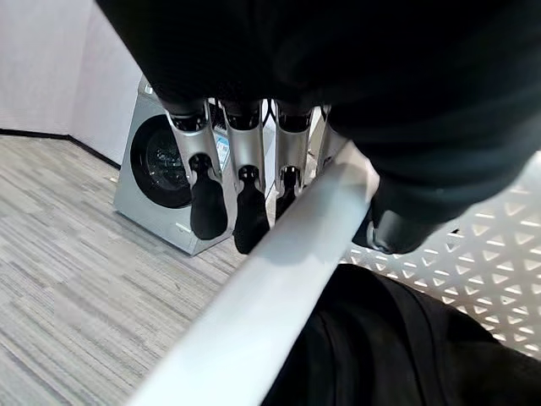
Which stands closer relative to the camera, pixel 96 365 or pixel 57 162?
pixel 96 365

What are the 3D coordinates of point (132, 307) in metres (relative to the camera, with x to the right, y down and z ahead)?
(-0.512, 0.313, 0.941)

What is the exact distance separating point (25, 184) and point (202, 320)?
173.1cm

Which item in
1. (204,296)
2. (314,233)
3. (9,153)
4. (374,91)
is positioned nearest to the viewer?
(374,91)

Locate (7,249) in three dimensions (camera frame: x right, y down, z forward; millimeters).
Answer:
(-959, 103, 928)

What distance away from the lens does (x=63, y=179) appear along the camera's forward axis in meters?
1.488

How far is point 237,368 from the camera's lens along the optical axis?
7.0 centimetres

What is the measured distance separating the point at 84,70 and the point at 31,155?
2.218ft

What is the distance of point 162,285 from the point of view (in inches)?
43.01

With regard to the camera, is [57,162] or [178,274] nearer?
[178,274]

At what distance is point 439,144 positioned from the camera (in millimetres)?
60

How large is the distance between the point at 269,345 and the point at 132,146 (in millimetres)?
1341

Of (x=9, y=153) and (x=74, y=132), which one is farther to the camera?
(x=74, y=132)

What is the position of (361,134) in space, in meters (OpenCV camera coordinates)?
(0.023, -0.023, 0.070)

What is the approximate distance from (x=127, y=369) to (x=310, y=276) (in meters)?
0.897

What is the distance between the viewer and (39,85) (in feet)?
5.242

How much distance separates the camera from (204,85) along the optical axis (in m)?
0.079

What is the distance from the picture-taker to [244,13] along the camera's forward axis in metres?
0.053

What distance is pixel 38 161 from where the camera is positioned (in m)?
1.530

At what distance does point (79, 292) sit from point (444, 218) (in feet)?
3.697

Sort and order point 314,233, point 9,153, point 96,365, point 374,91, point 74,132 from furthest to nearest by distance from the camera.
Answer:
1. point 74,132
2. point 9,153
3. point 96,365
4. point 314,233
5. point 374,91

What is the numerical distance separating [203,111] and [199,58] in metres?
0.038

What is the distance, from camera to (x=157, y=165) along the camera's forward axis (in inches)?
47.46
